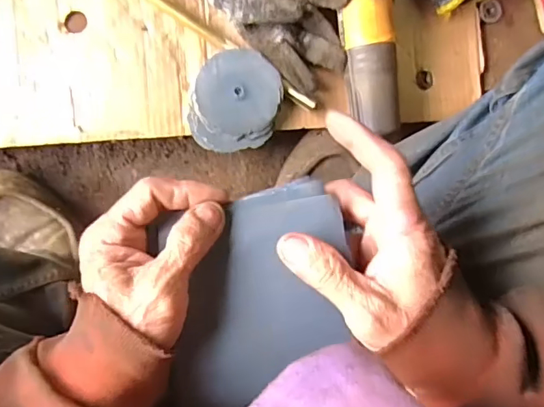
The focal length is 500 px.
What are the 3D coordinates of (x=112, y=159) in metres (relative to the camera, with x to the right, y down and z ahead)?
(-0.195, -0.054, 0.596)

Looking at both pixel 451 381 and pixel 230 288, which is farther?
pixel 230 288

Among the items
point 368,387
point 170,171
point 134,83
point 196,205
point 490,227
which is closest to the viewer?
point 368,387

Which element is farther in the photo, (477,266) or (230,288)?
(477,266)

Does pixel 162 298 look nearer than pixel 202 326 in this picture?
Yes

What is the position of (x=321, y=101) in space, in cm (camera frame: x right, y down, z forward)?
(5.7, -12.0, 58.8)

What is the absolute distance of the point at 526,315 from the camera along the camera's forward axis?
11.92 inches

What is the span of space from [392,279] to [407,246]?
0.021 m

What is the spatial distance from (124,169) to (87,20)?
17.8 centimetres

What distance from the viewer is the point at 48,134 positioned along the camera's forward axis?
1.760ft

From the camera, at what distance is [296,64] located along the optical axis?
55.6 centimetres

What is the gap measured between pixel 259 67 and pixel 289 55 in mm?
36

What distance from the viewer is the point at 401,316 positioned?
0.912 feet

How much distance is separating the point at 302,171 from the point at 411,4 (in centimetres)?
23.7

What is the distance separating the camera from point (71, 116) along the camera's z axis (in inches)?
21.26

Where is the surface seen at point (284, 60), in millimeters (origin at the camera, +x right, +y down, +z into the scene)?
(14, -160, 554)

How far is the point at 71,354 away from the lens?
0.920 ft

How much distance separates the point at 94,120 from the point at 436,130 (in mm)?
360

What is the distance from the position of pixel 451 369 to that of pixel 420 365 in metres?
0.016

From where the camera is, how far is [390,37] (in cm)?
53.9

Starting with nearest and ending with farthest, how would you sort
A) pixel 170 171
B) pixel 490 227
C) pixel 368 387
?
pixel 368 387
pixel 490 227
pixel 170 171

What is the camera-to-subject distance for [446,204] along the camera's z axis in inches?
14.54

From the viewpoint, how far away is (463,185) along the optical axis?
0.364 meters
